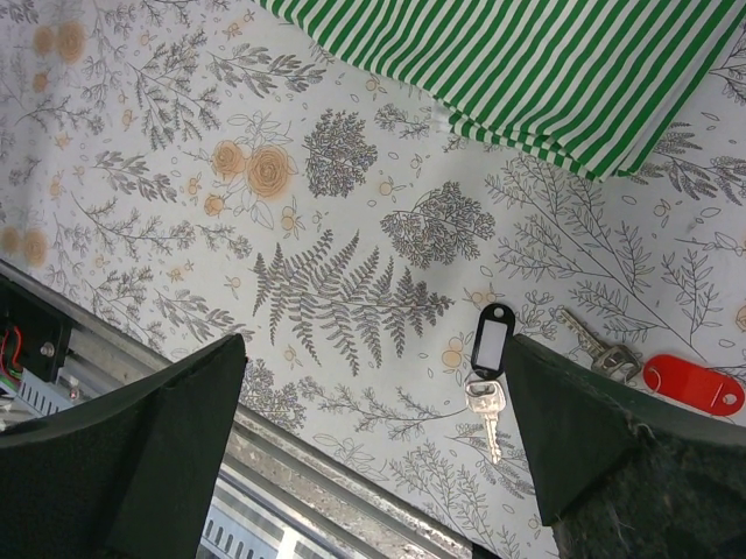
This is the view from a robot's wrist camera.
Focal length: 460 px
Which way should I jog the tool to line it up with the black-tagged key at (491, 344), left or right?
[1] right
[2] left
1
Determine how far the end effector tips are from the red-tagged key at (694, 384).
[1] 5 in
[2] 12 in
[3] 8 in
3
Going 5 in along the direction the fingers point: short of the black-tagged key at (491, 344) still?
[1] Yes
[2] No
2
